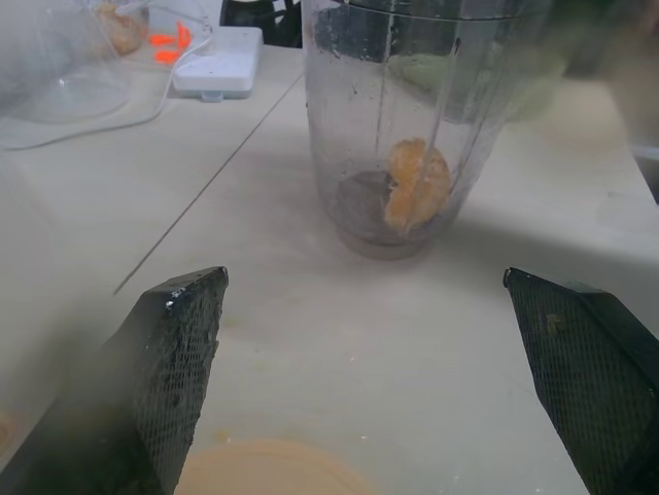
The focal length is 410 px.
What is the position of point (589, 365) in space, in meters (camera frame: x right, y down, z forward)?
(0.045, 0.020, 0.069)

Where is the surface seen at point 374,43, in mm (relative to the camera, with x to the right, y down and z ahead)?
(21, -90, 177)

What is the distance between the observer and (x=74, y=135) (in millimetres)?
390

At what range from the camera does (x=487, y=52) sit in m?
0.175

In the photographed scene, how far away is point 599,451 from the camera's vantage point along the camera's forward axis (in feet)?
0.216

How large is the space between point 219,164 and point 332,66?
0.196 metres

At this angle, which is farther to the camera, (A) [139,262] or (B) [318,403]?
(A) [139,262]

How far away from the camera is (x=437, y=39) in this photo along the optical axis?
6.58 inches

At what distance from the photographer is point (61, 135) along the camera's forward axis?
1.274 feet

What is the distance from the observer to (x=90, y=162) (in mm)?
359

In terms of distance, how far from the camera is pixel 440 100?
7.47 inches

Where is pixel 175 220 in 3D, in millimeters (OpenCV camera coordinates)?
(-114, -21, 308)

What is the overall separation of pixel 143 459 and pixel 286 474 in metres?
0.118

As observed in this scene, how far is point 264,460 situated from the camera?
0.541 ft

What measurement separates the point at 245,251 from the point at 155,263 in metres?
0.060

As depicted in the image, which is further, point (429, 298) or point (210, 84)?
point (210, 84)

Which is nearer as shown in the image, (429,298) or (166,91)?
(429,298)

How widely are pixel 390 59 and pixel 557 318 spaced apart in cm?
14.0

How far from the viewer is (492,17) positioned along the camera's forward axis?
163 mm

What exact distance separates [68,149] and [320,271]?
0.275m

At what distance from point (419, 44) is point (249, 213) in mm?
187

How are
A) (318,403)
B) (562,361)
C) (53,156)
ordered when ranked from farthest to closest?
(53,156), (318,403), (562,361)

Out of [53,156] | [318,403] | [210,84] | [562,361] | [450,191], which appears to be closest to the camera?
[562,361]
